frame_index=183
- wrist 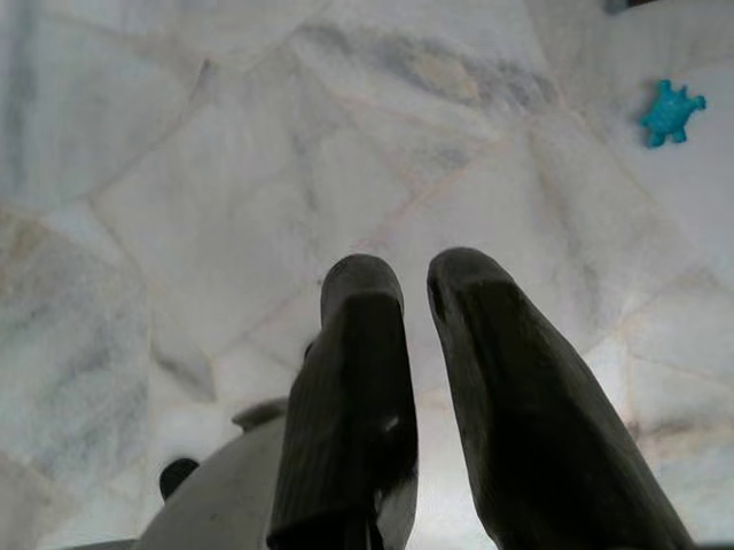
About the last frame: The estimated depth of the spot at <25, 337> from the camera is 669 millimeters.
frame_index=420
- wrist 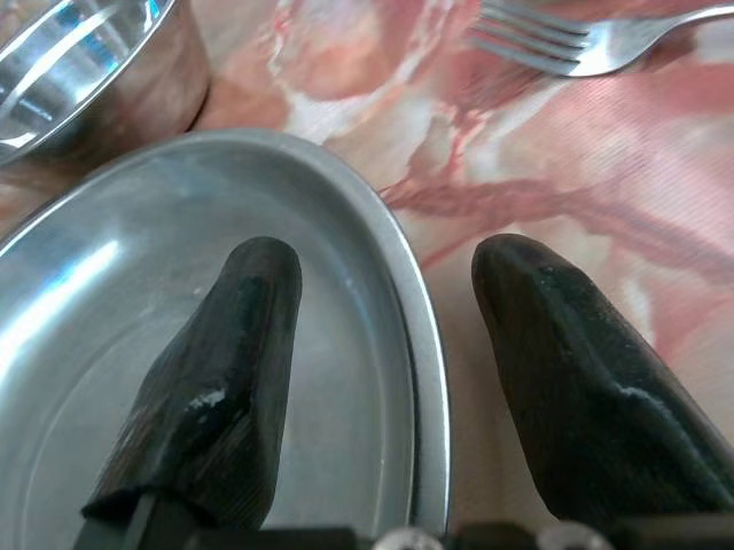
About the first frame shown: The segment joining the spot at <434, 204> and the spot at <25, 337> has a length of 621 millimeters.
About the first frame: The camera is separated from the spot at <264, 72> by 673 millimeters.
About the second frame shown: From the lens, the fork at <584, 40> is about 141 millimeters away.
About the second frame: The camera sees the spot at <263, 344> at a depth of 65 millimeters.
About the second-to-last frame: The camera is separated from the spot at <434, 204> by 645 millimeters.
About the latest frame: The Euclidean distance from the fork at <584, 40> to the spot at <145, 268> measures 166 millimeters.
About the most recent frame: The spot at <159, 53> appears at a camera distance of 166 millimeters.
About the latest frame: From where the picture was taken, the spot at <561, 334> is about 66 millimeters away.
